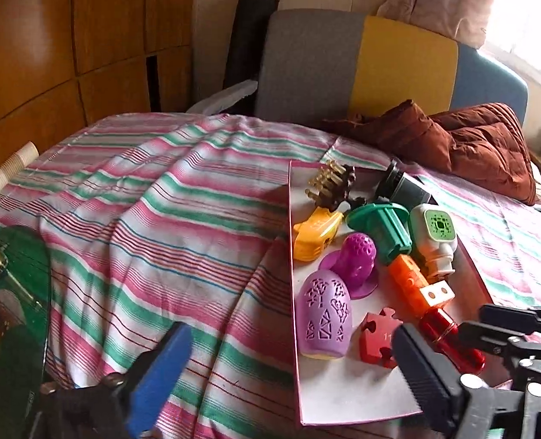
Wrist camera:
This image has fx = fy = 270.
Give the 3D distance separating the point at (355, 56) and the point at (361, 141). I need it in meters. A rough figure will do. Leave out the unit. 0.59
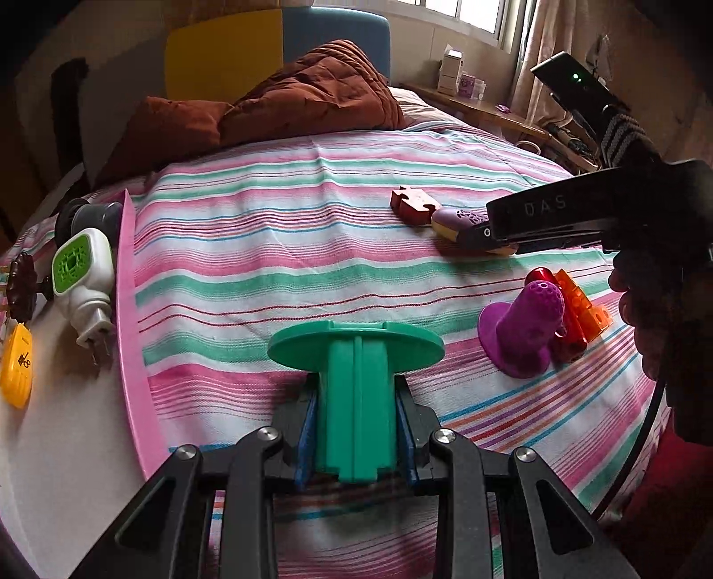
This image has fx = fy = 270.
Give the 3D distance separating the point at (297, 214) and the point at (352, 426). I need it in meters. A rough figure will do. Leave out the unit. 0.18
